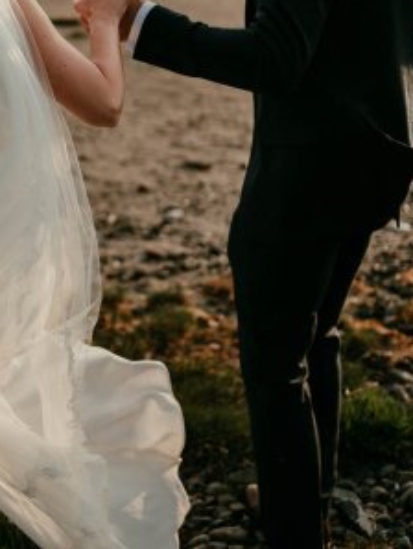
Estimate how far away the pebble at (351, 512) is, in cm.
466.4
